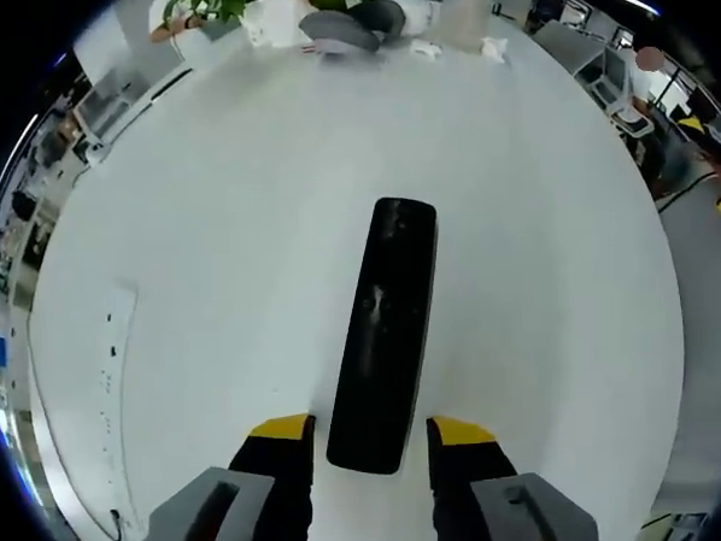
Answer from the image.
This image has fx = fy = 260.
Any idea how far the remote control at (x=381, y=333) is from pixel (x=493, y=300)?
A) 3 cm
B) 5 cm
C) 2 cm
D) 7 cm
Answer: D) 7 cm
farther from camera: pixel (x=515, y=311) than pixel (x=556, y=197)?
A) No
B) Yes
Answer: A) No
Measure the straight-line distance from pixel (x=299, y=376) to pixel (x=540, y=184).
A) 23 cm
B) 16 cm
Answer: A) 23 cm
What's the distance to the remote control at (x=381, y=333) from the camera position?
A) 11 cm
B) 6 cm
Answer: A) 11 cm
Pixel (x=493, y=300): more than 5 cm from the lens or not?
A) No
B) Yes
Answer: B) Yes
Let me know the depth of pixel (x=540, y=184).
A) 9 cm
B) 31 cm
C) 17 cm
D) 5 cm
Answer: C) 17 cm
